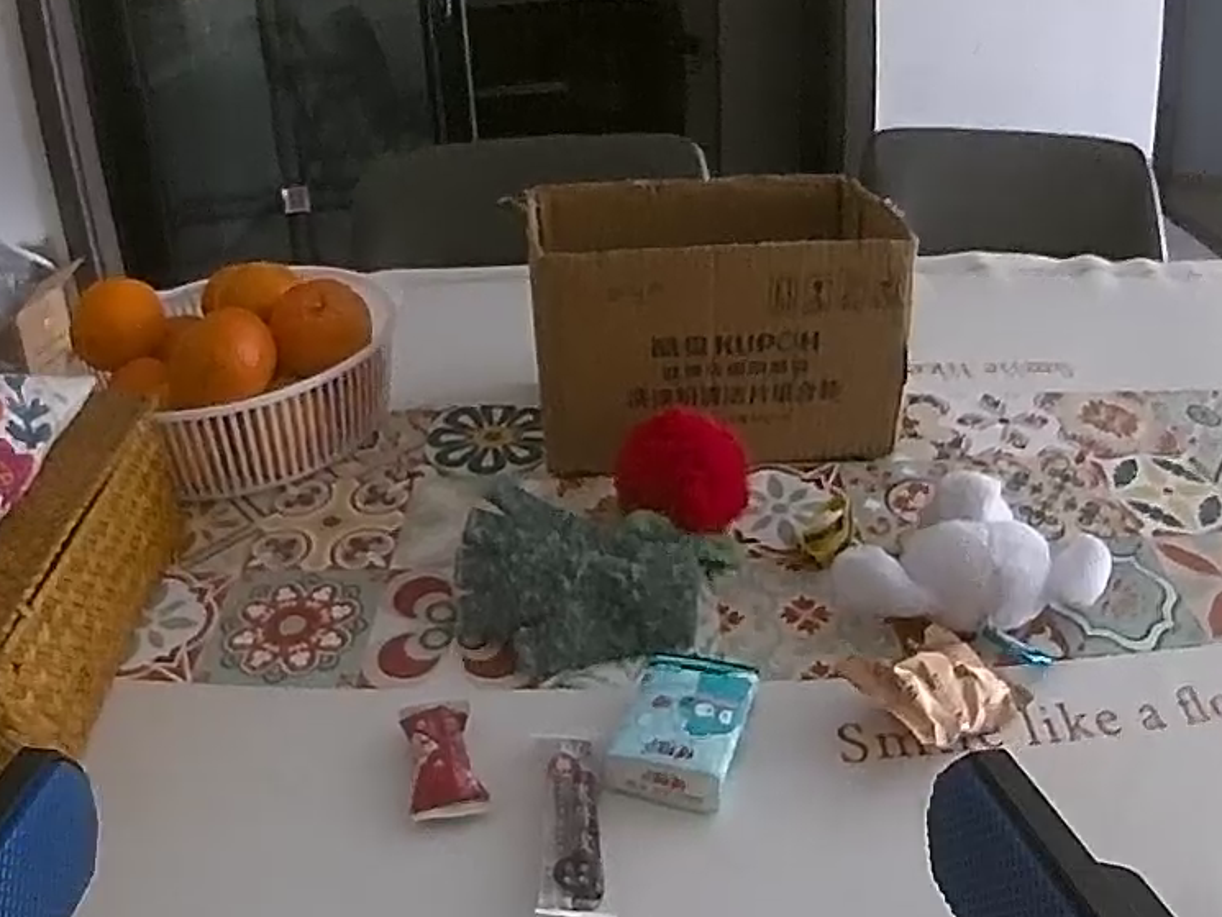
Operator: If a laser pointer held at the white plush toy put its dot on the red pom-pom ball, in which direction across the image was it shining, right or left?
Robot: Left
Operator: With the camera held level facing south, which way from centre lies the white plush toy, west or east?
Robot: West
